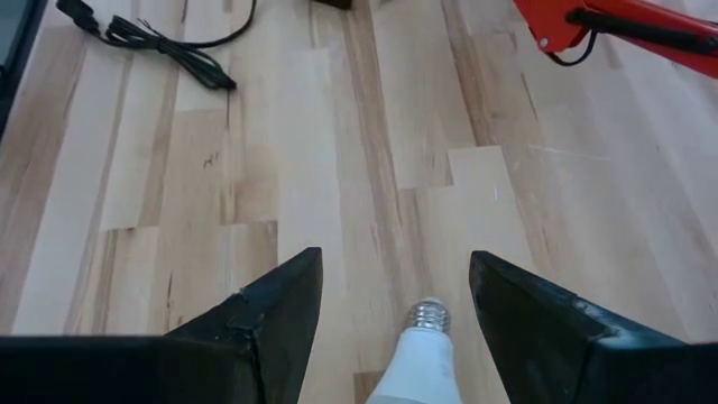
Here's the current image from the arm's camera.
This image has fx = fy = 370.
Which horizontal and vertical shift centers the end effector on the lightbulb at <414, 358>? For the TCP to aim directly at the lightbulb at <414, 358>, the required in-plane correction is 1.6 centimeters right and 9.2 centimeters down.
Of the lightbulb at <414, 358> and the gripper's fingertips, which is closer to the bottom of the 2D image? The lightbulb at <414, 358> is closer to the bottom edge than the gripper's fingertips.
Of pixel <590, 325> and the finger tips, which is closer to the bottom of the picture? Pixel <590, 325> is closer to the bottom edge than the finger tips.
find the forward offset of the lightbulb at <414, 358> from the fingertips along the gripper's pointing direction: The approach-axis offset between the TCP and the lightbulb at <414, 358> is 6.2 centimeters.
